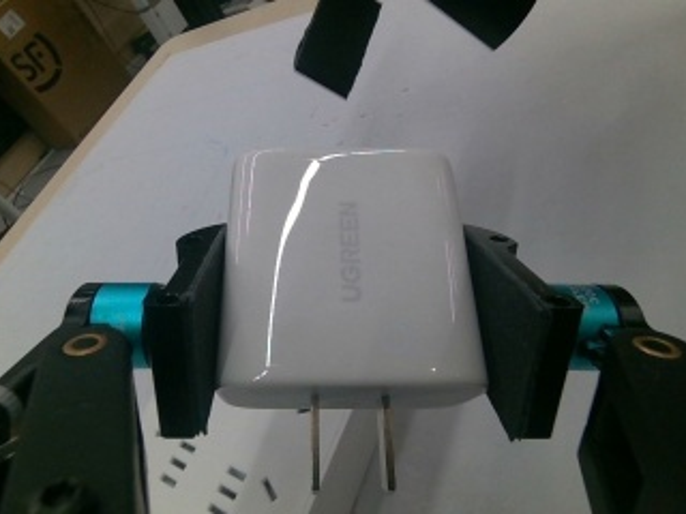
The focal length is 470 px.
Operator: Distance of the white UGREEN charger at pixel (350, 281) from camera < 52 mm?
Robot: no
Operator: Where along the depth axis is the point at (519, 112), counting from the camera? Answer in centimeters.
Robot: 26.3 cm
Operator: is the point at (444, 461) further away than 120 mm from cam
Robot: yes
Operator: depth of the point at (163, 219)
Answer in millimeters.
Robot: 323 mm
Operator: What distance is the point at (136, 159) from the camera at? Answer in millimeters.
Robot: 401 mm
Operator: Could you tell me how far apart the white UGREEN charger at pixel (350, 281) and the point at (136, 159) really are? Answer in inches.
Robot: 15.0 in
